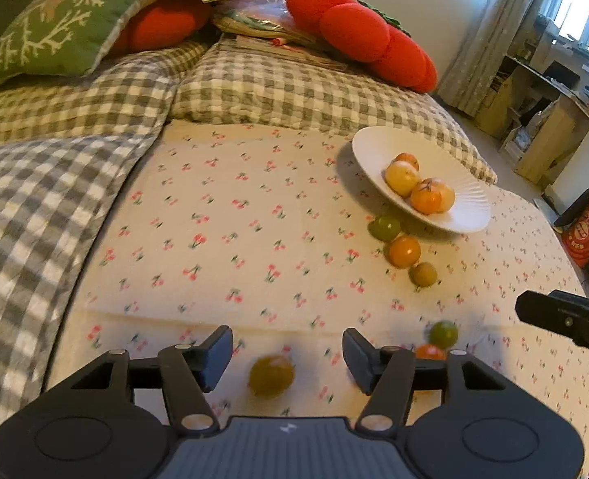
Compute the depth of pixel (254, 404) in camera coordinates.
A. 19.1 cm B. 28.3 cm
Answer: A
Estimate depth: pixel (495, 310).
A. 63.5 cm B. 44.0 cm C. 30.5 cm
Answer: C
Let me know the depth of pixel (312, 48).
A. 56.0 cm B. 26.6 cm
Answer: A
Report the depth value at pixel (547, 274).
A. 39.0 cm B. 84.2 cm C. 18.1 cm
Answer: A
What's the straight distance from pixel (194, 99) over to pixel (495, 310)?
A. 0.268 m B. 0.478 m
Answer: B
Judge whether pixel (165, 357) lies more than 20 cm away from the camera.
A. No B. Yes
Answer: A
